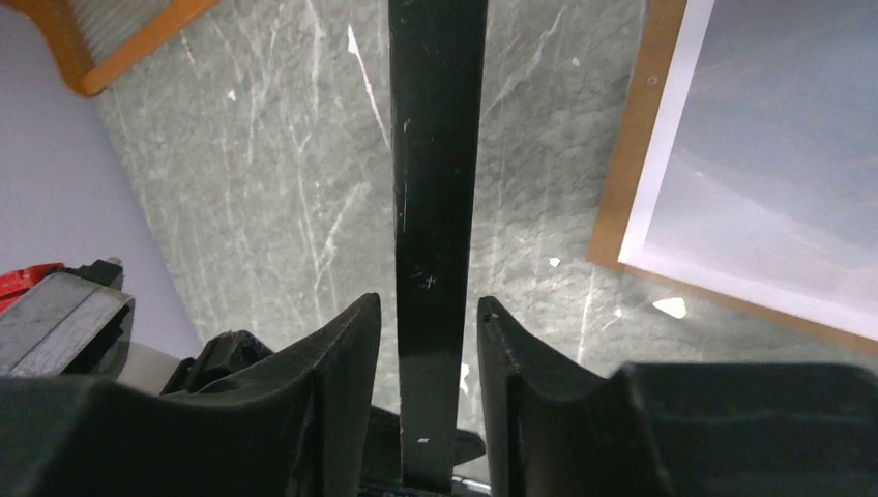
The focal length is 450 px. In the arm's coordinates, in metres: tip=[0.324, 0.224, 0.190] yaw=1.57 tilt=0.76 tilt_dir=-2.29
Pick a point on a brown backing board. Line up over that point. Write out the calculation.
Brown backing board: pixel (614, 202)
Going straight down, the gripper lands at: (429, 302)
Gap right in the picture ≈ 0.010 m
Gap up in the picture ≈ -0.007 m (measured parallel to the ground, though from here the point appears above the landing spot)
Picture right, in the arm's axes = (cos(yaw), sin(yaw)) = (cos(1.57), sin(1.57)) = (0.001, 1.000)
Picture up, in the arm's axes = (-sin(yaw), cos(yaw)) = (-1.000, 0.001)
Move = gap right × picture right + gap up × picture up = 0.010 × (0.001, 1.000) + (-0.007) × (-1.000, 0.001) = (0.007, 0.010) m
Goal = tip + move = (0.324, 0.224) + (0.007, 0.010) = (0.331, 0.234) m
Distance to move = √(0.007² + 0.010²) = 0.012 m
Lined up before moving (within 0.02 m)? 0.012 < 0.02, so yes
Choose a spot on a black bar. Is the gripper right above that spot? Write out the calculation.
Black bar: pixel (437, 26)
Going straight down, the gripper lands at: (429, 302)
Gap right in the picture ≈ 0.015 m
Gap up in the picture ≈ 0.081 m
Picture right, in the arm's axes = (cos(yaw), sin(yaw)) = (cos(1.57), sin(1.57)) = (0.001, 1.000)
Picture up, in the arm's axes = (-sin(yaw), cos(yaw)) = (-1.000, 0.001)
Move = gap right × picture right + gap up × picture up = 0.015 × (0.001, 1.000) + 0.081 × (-1.000, 0.001) = (-0.081, 0.015) m
Goal = tip + move = (0.324, 0.224) + (-0.081, 0.015) = (0.243, 0.239) m
Distance to move = √((-0.081)² + 0.015²) = 0.082 m
Lined up (within 0.02 m)? 0.082 ≥ 0.02, so no
